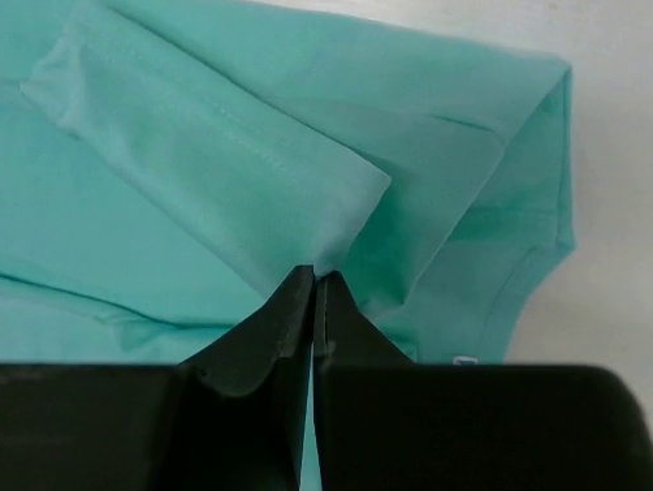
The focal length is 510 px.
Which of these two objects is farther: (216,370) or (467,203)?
(467,203)

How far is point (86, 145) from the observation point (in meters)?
0.25

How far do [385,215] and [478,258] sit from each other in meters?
0.05

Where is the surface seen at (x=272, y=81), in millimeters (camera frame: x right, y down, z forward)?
(-22, -68, 210)

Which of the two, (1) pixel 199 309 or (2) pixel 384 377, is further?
(1) pixel 199 309

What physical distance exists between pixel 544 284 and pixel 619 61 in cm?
9.9

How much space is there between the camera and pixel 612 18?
17.8 centimetres

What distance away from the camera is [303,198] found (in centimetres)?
19.6

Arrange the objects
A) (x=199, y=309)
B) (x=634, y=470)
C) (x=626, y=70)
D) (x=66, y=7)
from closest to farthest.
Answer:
(x=634, y=470) < (x=626, y=70) < (x=66, y=7) < (x=199, y=309)

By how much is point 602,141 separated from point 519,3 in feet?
0.21

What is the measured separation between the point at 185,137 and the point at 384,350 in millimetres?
157

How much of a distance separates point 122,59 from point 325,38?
0.09 m

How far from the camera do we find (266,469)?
0.07 meters

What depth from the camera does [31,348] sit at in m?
0.32

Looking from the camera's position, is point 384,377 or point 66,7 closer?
point 384,377

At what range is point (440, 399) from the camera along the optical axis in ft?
0.11

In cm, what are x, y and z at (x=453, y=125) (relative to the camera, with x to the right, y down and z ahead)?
(5.0, -4.7, 19.8)

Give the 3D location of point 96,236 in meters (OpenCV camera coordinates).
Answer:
(-0.122, -0.005, 0.272)

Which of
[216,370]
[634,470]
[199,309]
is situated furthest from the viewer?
[199,309]

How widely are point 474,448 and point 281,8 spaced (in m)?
0.20

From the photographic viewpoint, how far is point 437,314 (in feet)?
0.80

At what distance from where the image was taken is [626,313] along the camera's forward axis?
0.23m

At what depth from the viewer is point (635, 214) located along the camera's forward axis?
208mm
